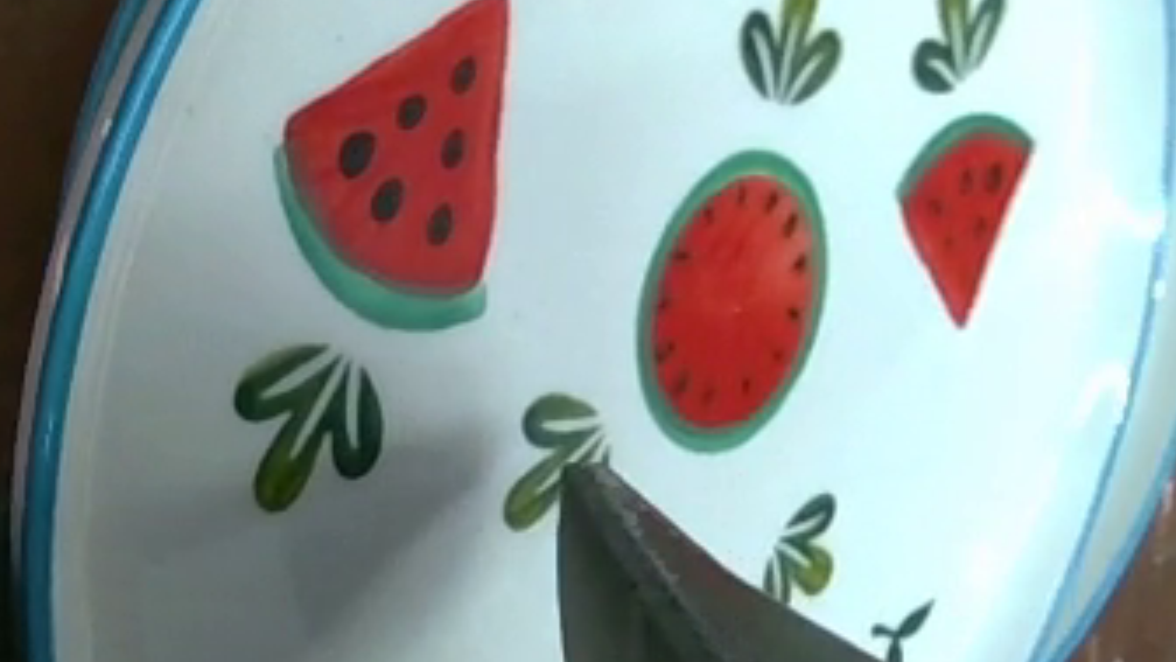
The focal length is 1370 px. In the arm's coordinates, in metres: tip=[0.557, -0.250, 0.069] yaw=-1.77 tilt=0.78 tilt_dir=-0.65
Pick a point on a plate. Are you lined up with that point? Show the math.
Plate: at (428, 162)
Going straight down, the gripper lands at: (314, 486)
Gap right in the picture ≈ 0.013 m
Gap up in the picture ≈ 0.035 m
Picture right, in the arm's axes = (cos(yaw), sin(yaw)) = (cos(-1.77), sin(-1.77)) = (-0.198, -0.980)
Picture up, in the arm's axes = (-sin(yaw), cos(yaw)) = (0.980, -0.198)
Move = gap right × picture right + gap up × picture up = 0.013 × (-0.198, -0.980) + 0.035 × (0.980, -0.198) = (0.032, -0.020) m
Target = tip + move = (0.557, -0.250) + (0.032, -0.020) = (0.589, -0.270) m
Distance to move = √(0.032² + (-0.020)²) = 0.038 m
Lined up (within 0.02 m)? 0.038 ≥ 0.02, so no
